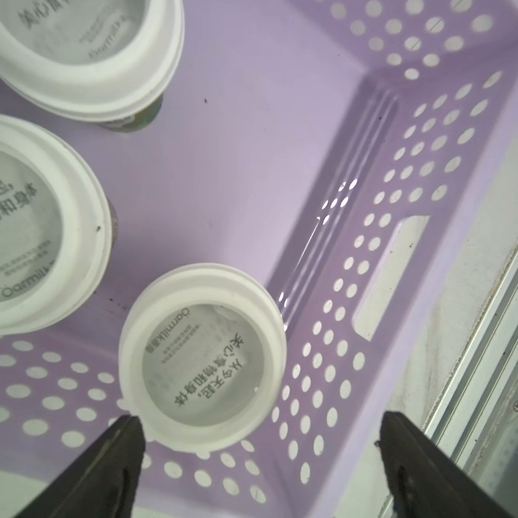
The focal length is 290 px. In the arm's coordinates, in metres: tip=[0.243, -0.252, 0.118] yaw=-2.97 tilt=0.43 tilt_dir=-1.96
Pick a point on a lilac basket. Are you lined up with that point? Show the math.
Lilac basket: at (338, 110)
Spot straight below the gripper: (235, 380)
Gap right in the image: about 0.085 m
Gap up in the image: about 0.132 m
Image right, in the arm's axes = (cos(yaw), sin(yaw)) = (cos(-2.97), sin(-2.97)) = (-0.985, -0.171)
Image up, in the arm's axes = (-sin(yaw), cos(yaw)) = (0.171, -0.985)
Move = gap right * image right + gap up * image up = 0.085 * (-0.985, -0.171) + 0.132 * (0.171, -0.985) = (-0.061, -0.145) m
New position = tip + move = (0.243, -0.252) + (-0.061, -0.145) = (0.182, -0.397) m
Distance to move = sqrt((-0.061)^2 + (-0.145)^2) = 0.157 m
Lined up (within 0.02 m)? 0.157 >= 0.02, so no
